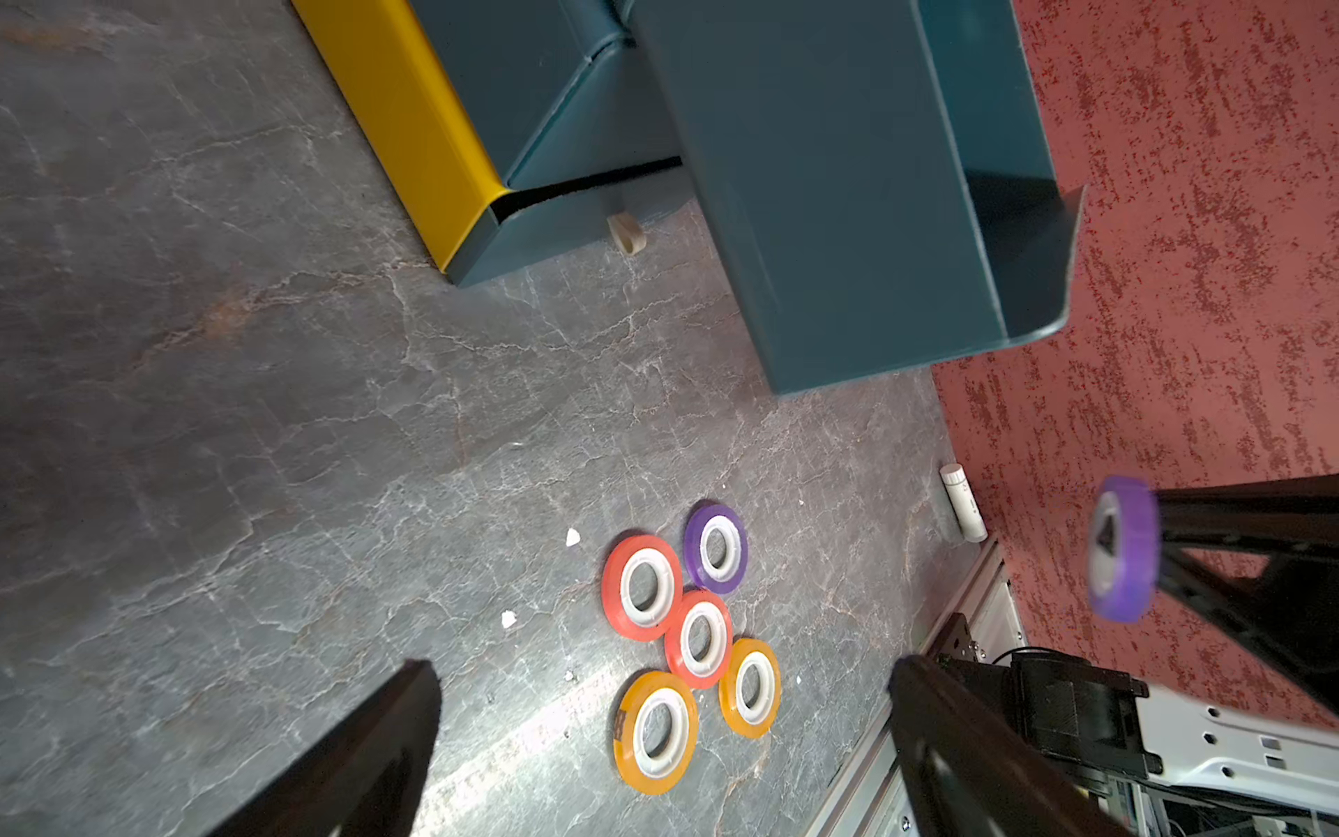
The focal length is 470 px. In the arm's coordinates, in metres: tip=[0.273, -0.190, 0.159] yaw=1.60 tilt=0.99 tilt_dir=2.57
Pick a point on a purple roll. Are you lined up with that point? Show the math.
Purple roll: at (713, 518)
Where the gripper would land if lowered straight down: (440, 623)
Offset right in the picture: about 0.167 m
Offset up in the picture: about 0.051 m
Picture right, in the arm's axes = (cos(yaw), sin(yaw)) = (cos(1.60), sin(1.60)) = (-0.029, 1.000)
Picture up, in the arm's axes = (-sin(yaw), cos(yaw)) = (-1.000, -0.029)
Move = offset right * picture right + offset up * picture up = 0.167 * (-0.029, 1.000) + 0.051 * (-1.000, -0.029) = (-0.056, 0.166) m
Goal = tip + move = (0.273, -0.190) + (-0.056, 0.166) = (0.217, -0.024) m
Length of the move = sqrt((-0.056)^2 + 0.166^2) = 0.175 m
Lined up (within 0.02 m)? 0.175 >= 0.02, so no
